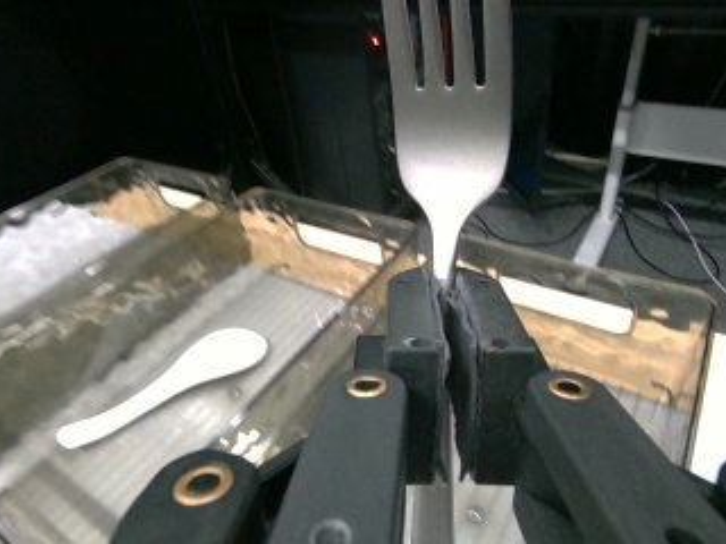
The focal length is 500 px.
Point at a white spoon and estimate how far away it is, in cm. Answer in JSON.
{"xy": [228, 350], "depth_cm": 34.2}
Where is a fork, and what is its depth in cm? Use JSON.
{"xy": [452, 116], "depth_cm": 8.7}
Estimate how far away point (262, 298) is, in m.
0.395
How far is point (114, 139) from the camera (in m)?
0.679
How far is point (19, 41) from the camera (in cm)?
55.9
